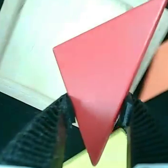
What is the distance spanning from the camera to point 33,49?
184 millimetres

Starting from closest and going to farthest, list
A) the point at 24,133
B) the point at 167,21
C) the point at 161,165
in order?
the point at 161,165 < the point at 24,133 < the point at 167,21

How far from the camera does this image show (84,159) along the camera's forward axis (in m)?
0.208

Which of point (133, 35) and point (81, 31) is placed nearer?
point (133, 35)

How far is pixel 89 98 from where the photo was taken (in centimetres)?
12.6

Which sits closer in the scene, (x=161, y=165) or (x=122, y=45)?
(x=161, y=165)

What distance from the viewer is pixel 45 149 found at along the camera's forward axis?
91 mm

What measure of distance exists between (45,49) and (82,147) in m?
0.096

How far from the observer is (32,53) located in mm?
185

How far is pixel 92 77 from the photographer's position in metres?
0.124

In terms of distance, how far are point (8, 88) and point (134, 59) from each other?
0.396ft

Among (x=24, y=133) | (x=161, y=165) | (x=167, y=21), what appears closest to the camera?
(x=161, y=165)

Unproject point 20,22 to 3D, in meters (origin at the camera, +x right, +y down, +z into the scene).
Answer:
(-0.051, -0.050, 0.176)

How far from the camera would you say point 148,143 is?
9.1cm

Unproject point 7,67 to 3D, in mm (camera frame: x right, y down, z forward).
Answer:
(-64, -14, 188)

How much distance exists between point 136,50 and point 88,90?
3.5cm

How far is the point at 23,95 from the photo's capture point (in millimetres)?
193

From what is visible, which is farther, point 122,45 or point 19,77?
point 19,77

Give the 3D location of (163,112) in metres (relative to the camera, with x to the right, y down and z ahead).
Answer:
(0.072, 0.026, 0.194)

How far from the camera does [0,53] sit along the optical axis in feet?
0.602

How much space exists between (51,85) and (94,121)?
77 millimetres

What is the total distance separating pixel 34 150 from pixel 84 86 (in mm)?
48

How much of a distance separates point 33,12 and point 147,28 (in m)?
0.103
